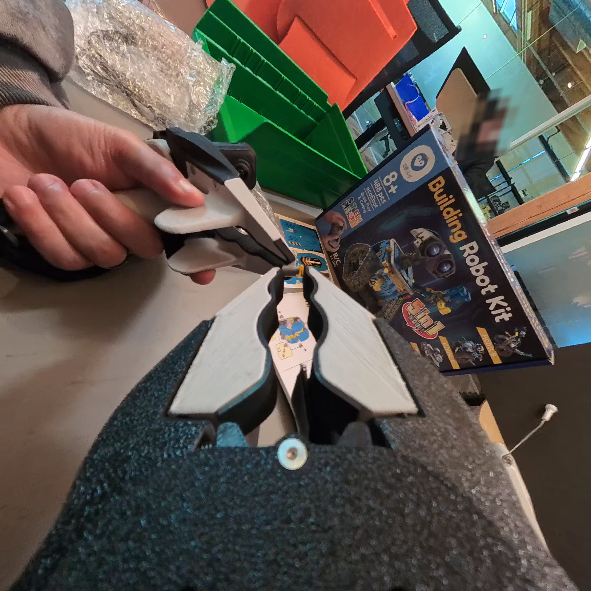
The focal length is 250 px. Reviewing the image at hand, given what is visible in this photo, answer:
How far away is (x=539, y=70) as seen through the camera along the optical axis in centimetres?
335.8

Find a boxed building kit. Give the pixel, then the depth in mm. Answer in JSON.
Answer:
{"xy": [432, 271], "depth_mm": 346}

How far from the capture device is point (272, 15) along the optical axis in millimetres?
384

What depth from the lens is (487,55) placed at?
3.372 meters

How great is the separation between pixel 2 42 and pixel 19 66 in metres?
0.010

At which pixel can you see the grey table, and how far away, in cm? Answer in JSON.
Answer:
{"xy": [80, 335], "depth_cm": 17.8}

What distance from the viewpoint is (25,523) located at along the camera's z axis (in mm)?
133

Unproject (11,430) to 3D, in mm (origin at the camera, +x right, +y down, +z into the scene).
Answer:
(-162, 77, 141)

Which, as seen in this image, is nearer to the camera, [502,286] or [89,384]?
[89,384]

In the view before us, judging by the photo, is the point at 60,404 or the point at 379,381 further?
the point at 60,404

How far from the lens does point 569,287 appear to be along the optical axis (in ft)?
9.497

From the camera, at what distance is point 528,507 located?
29.6 cm

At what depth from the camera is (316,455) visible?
51 millimetres

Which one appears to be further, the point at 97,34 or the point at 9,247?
the point at 97,34

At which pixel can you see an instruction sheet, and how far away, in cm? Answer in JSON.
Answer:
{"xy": [291, 339], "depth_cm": 31.5}

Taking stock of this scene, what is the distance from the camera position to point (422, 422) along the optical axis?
6.1cm

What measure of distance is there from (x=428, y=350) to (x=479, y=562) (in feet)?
1.202

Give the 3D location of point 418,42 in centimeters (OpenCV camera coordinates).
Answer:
(43.3, -89.3, 87.6)

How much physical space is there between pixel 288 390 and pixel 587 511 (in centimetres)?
37.6

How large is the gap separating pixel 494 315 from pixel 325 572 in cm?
35.7
